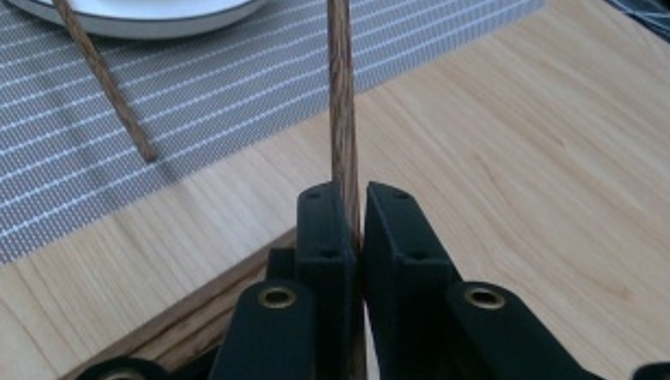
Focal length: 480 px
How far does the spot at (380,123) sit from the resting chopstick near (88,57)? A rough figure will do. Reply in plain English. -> ~15cm
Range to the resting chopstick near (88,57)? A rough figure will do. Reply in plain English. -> That's 20cm.
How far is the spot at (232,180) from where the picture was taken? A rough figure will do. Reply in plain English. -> Looks like 21cm.
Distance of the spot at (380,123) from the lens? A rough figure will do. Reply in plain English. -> Looks like 26cm.
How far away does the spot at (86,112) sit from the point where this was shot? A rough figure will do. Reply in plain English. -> Maybe 21cm.
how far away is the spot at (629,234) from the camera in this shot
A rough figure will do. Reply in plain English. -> Roughly 26cm from the viewpoint.
